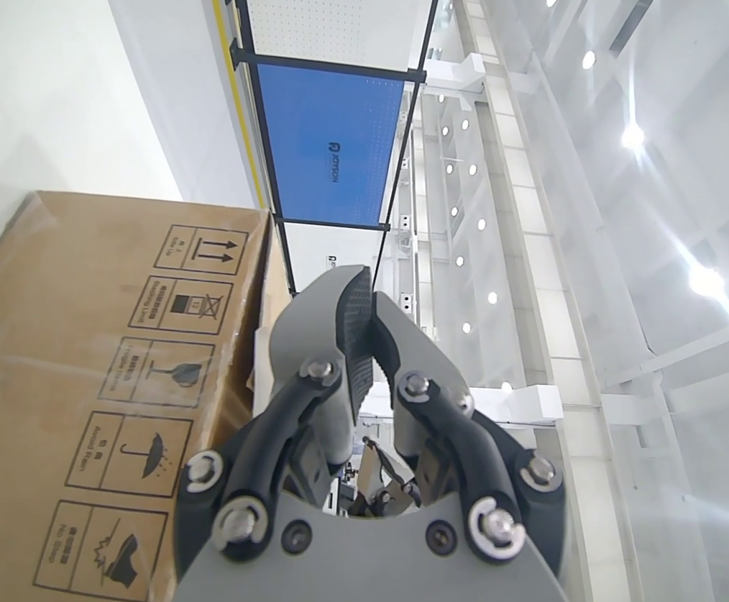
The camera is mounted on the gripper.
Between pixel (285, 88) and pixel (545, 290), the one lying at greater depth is pixel (545, 290).
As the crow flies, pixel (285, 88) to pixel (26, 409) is 2.54 metres.
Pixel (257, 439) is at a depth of 0.08 metres.
